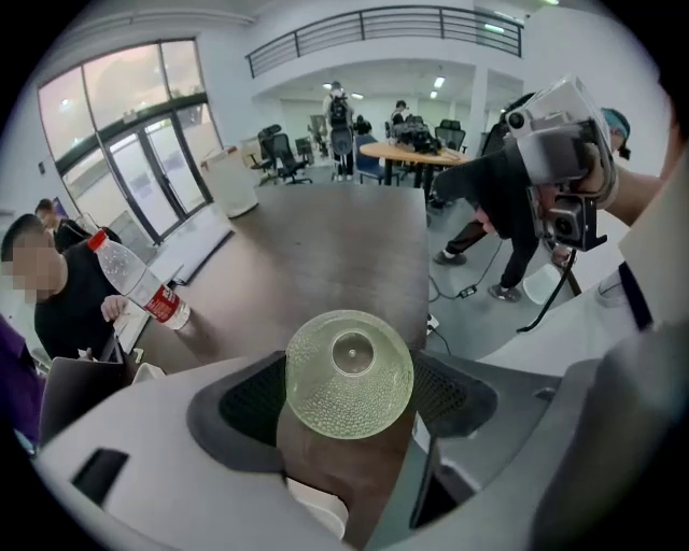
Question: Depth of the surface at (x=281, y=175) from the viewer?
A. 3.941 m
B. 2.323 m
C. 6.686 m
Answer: B

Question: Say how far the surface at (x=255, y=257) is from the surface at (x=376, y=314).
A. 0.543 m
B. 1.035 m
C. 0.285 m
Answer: C

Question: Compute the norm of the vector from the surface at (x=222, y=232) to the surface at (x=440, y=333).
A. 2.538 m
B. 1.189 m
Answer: B

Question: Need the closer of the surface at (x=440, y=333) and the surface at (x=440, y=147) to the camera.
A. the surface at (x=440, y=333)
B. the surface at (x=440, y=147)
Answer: A

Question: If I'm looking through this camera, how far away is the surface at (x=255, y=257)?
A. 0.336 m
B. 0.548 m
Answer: A

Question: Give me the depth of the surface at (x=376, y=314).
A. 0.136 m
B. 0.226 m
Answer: B

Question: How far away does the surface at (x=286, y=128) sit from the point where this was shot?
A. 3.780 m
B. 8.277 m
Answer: A

